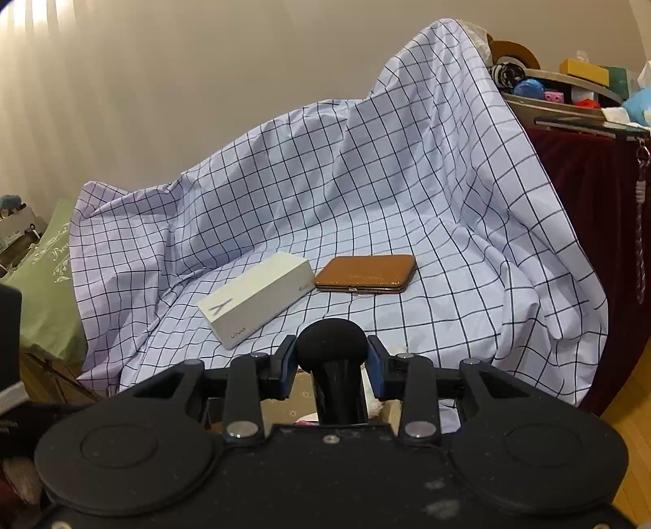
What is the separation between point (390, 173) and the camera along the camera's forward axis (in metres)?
0.588

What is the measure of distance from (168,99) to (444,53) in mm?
654

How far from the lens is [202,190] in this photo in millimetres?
621

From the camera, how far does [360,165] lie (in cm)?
59.7

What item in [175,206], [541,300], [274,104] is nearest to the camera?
[541,300]

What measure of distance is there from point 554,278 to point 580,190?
0.109 meters

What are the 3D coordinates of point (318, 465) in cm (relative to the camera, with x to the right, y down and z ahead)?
(-0.3, 3.6, 4.7)

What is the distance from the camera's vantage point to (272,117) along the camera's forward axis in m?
0.626

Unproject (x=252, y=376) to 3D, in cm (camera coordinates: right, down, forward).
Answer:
(-2.2, 3.0, 7.9)

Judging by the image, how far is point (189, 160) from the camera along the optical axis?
65.7cm

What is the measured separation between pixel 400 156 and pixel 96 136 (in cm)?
80.7

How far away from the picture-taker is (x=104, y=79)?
52.2 centimetres

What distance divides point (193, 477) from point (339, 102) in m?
0.702

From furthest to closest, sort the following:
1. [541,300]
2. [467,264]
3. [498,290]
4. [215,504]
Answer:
[467,264]
[498,290]
[541,300]
[215,504]

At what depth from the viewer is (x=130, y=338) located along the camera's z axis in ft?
1.604

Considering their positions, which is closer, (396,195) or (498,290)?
(498,290)

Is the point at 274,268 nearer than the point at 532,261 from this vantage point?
No

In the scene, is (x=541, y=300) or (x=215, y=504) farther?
(x=541, y=300)

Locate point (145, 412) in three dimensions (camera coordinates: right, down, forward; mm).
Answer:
(-43, 33, 54)

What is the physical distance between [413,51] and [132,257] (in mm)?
760

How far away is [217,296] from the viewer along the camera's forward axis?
45.7 centimetres

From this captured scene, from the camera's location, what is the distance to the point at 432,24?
51.0cm
